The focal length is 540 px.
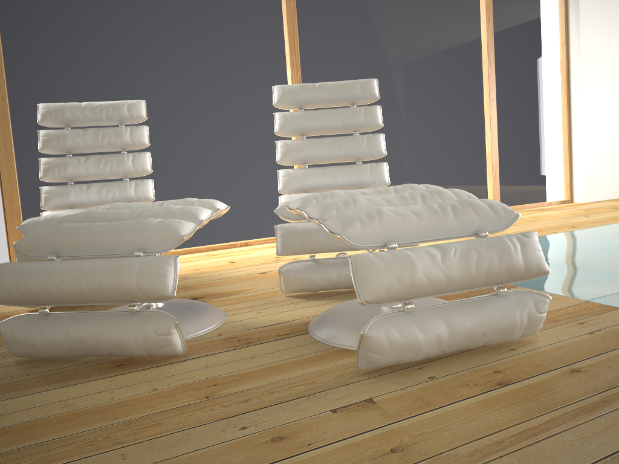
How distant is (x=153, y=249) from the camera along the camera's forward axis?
158cm

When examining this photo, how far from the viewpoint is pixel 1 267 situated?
1.58m

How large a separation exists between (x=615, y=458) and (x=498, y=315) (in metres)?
0.51

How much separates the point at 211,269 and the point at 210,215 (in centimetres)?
122

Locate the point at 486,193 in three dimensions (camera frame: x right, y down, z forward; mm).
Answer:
(1562, -202, 4733)

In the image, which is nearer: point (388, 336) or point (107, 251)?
point (388, 336)

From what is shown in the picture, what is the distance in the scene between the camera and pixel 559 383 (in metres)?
1.19

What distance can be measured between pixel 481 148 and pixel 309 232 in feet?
10.1

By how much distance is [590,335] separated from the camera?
4.88 ft

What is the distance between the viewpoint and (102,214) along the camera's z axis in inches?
70.6

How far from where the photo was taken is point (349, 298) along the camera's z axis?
6.87 feet

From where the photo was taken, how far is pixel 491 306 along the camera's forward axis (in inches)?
54.7

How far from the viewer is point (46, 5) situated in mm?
3165

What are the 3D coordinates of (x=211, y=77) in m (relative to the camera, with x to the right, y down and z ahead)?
(-0.66, -0.94, 3.62)

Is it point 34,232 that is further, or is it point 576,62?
point 576,62

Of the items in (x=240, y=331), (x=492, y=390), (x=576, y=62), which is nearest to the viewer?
(x=492, y=390)

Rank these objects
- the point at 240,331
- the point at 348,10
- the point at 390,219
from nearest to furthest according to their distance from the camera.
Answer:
the point at 390,219 → the point at 240,331 → the point at 348,10

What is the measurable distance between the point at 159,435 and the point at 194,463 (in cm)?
15

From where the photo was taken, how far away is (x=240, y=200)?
12.3 ft

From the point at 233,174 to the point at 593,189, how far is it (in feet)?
11.6

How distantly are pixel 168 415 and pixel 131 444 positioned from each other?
0.13 metres

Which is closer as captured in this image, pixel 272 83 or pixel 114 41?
pixel 114 41

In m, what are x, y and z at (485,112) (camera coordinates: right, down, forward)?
(1.54, -0.90, 4.68)
